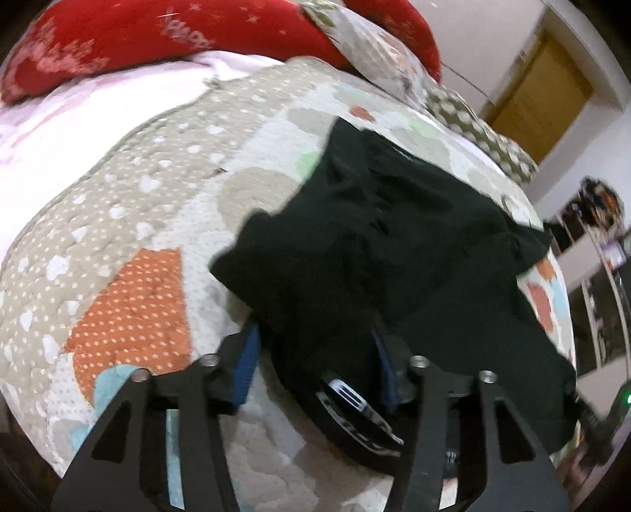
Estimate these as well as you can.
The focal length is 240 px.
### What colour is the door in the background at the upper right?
The door is a yellowish brown.

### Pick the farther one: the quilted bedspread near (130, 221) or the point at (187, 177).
point at (187, 177)

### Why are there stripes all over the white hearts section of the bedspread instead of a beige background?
That section isn't striped; it has small white hearts on a plain beige background.

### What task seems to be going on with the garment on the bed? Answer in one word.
Folding

